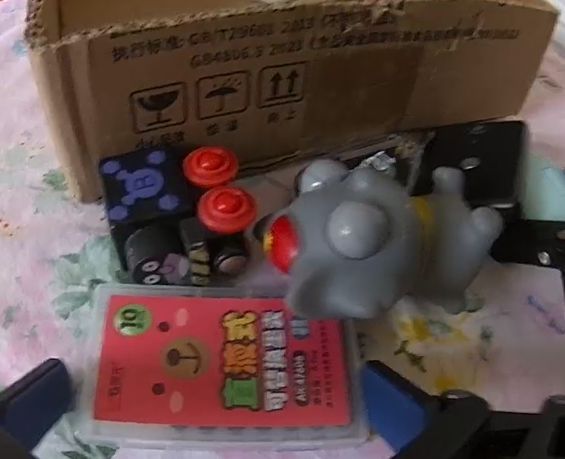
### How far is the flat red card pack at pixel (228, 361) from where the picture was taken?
14.9 cm.

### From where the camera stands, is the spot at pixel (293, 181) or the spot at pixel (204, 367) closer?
The spot at pixel (204, 367).

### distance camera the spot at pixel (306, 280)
14.1 cm.

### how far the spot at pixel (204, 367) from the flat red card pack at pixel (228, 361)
0.8 cm.

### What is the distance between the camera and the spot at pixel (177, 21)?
14.2 cm.

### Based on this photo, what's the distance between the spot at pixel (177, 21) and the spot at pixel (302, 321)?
10.5 cm.

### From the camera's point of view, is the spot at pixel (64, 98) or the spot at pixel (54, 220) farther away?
The spot at pixel (54, 220).

